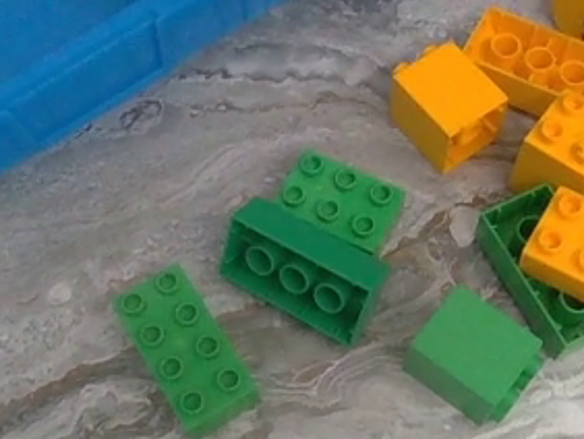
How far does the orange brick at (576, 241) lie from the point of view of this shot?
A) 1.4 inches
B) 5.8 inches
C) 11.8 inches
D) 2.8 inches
C
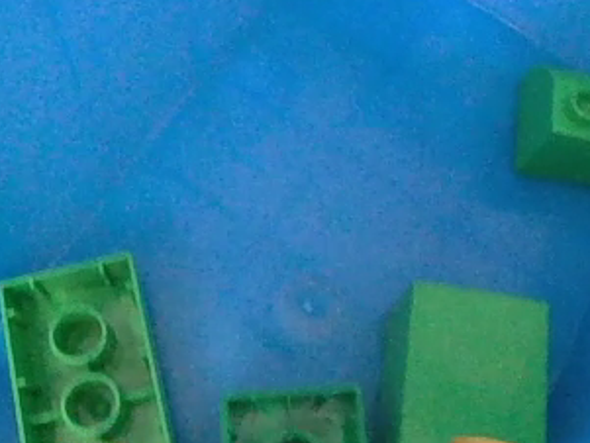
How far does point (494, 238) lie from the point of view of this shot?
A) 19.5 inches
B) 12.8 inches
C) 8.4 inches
C
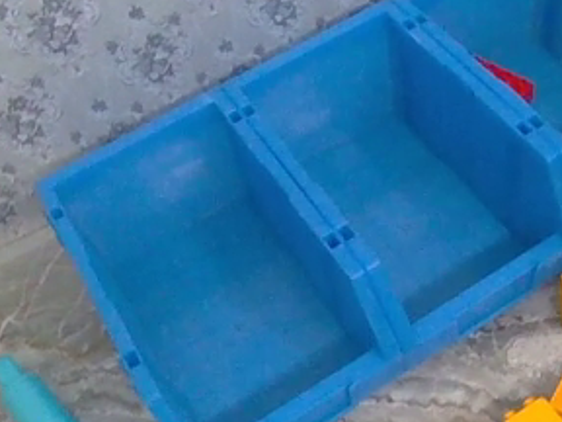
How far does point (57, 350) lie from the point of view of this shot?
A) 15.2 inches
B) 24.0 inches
B
